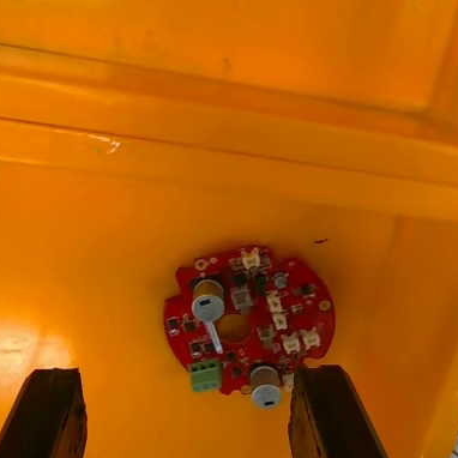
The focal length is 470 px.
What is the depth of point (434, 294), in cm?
22.4
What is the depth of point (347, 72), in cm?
23.2
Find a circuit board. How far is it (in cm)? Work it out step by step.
Position in the image: (287, 313)
Edge pixels: (164, 326), (334, 312)
Size in the image = √((334 − 164)² + (326 − 312)²) = 171 px
Actual size ≈ 9.1 cm
Distance = focal length × actual size / size in the image = 470 × 9.1 / 171 = 25.0 cm
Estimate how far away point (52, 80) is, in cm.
16.0
